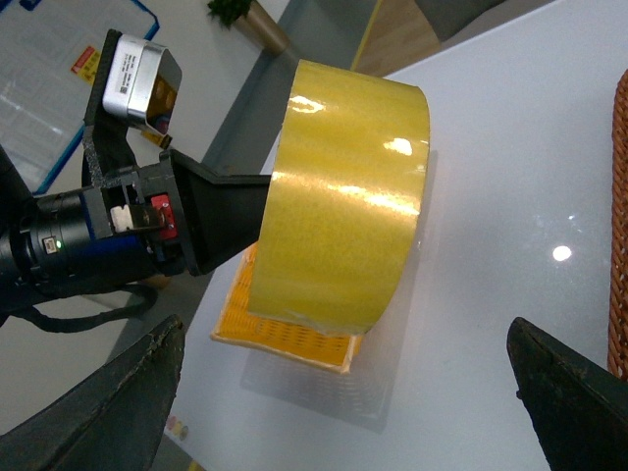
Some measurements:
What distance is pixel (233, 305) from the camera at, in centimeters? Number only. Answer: 66.3
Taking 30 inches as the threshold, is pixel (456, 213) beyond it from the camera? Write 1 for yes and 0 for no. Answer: 0
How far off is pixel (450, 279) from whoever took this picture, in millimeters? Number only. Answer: 479
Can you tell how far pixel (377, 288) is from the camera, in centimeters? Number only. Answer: 12.8
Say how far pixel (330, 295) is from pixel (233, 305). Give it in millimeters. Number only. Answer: 559
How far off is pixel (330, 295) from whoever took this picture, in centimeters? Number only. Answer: 13.1
